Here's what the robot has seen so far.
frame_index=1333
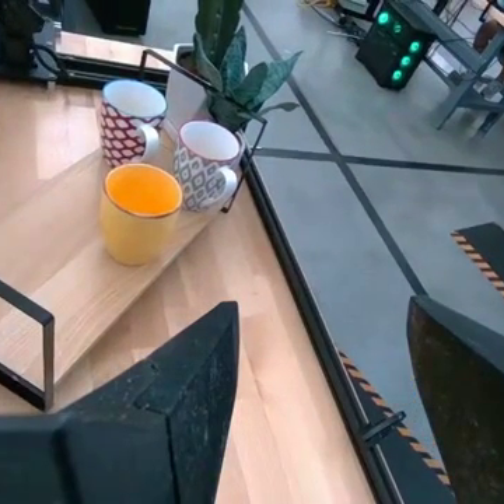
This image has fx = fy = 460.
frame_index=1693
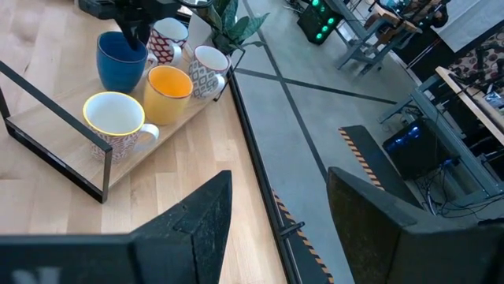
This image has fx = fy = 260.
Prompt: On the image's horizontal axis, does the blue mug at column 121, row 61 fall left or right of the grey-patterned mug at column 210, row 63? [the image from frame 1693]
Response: left

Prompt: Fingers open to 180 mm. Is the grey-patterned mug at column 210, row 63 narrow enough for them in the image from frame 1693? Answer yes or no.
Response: yes

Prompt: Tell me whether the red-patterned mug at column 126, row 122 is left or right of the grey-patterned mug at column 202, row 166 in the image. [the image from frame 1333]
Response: left

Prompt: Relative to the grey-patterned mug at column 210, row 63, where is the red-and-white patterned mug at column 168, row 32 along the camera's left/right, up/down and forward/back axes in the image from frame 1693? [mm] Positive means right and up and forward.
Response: -89, 64, -9

